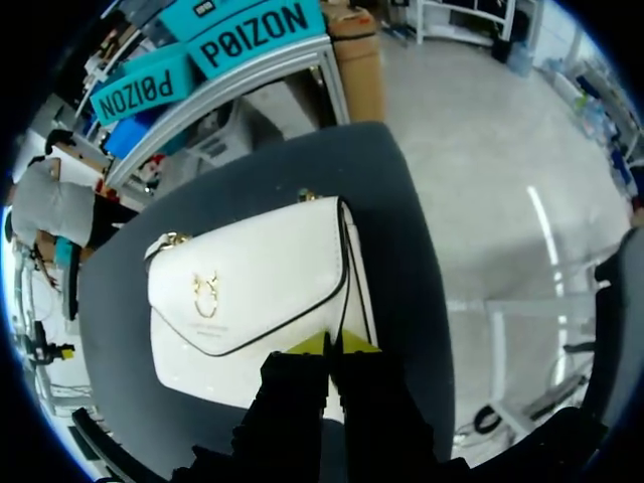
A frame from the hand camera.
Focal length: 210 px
farther from lens, the spot at pixel [302, 295] or the spot at pixel [238, 190]: The spot at pixel [238, 190]
closer: the bag seen at [253, 293] or the spot at pixel [492, 157]: The bag seen at [253, 293]
measured distance the spot at pixel [302, 295] to the spot at pixel [473, 363]: 94.3cm
the spot at pixel [381, 274] or the spot at pixel [473, 363] farther away: The spot at pixel [473, 363]
